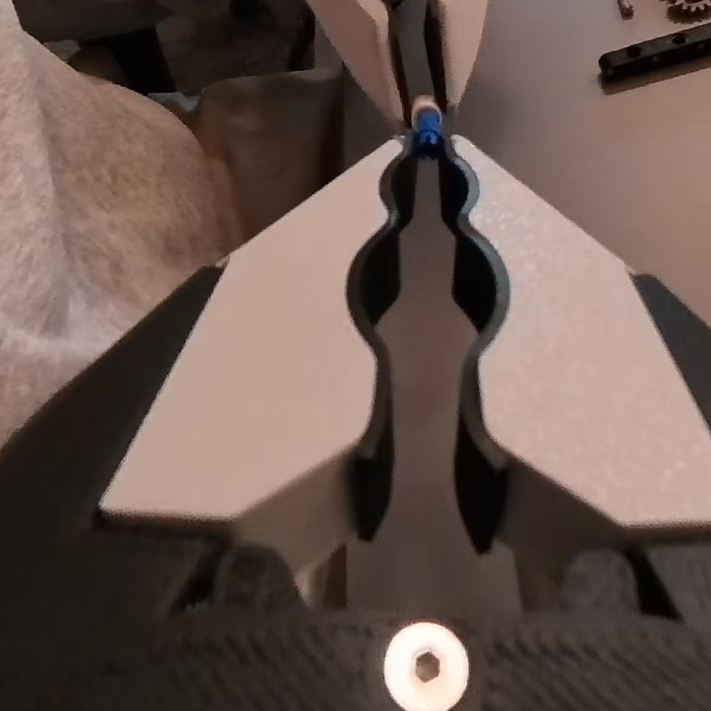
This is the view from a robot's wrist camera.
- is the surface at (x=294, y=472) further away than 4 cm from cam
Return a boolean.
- true
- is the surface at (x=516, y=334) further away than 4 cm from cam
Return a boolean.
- true
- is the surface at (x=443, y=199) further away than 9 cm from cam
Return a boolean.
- true
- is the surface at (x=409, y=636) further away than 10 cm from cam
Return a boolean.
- false
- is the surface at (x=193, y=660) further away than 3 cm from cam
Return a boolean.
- true
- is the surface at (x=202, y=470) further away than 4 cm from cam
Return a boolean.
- true
